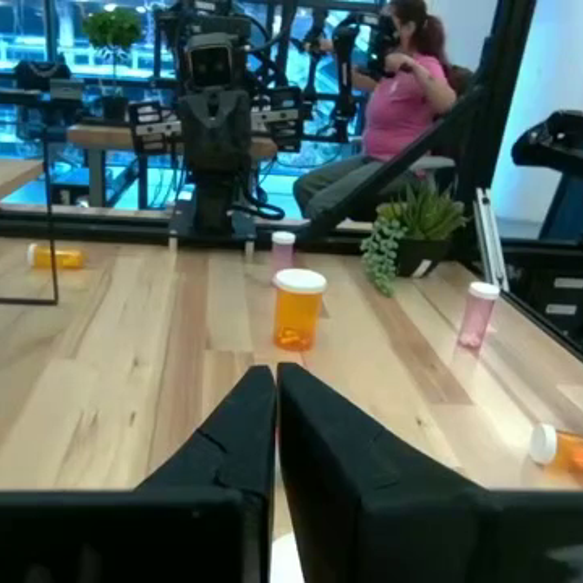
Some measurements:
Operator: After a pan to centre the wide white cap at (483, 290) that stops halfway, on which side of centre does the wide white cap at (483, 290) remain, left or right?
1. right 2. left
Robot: 1.
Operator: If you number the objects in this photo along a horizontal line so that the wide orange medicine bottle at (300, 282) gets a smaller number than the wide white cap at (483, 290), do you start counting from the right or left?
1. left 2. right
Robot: 1.
